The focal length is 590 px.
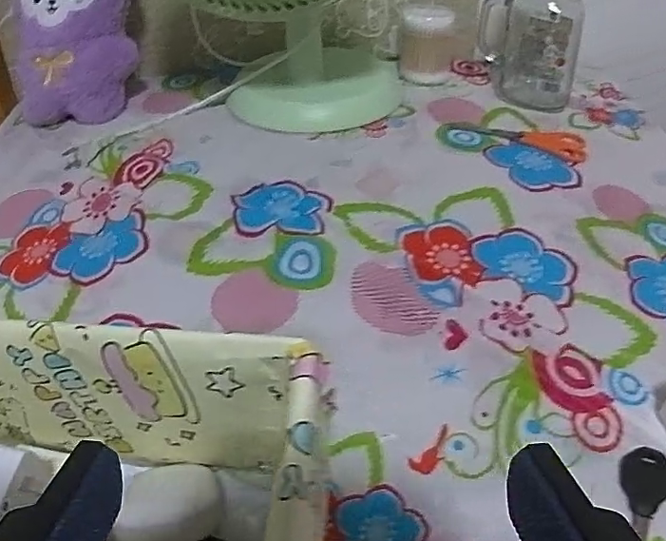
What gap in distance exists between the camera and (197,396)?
0.693ft

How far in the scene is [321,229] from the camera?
0.398 m

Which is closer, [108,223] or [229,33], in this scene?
[108,223]

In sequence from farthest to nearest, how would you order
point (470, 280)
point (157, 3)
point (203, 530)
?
point (157, 3)
point (470, 280)
point (203, 530)

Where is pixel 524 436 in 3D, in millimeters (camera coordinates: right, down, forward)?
(97, 82, 274)

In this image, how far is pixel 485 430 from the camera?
27.8 centimetres

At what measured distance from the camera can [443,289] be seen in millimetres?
352

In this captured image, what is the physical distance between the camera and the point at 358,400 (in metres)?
0.294

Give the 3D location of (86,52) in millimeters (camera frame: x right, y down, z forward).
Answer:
(-235, -213, 503)

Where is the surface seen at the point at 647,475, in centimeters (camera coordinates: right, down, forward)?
(15.7, 10.0, 24.8)

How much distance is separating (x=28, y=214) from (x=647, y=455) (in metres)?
0.463

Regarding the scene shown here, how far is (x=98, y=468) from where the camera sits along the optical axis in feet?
0.333

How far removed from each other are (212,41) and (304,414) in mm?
545

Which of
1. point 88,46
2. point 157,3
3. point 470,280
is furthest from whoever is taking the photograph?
point 157,3

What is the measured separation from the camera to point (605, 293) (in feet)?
1.147

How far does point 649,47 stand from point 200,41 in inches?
21.93

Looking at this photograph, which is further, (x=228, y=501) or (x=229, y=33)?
(x=229, y=33)

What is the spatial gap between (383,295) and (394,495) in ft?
0.425

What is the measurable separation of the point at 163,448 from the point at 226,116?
0.376m

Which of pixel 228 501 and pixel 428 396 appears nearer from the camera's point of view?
pixel 228 501

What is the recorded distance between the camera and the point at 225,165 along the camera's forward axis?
47.0cm

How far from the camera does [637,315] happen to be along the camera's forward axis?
334 millimetres

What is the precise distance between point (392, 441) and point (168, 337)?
0.130 metres
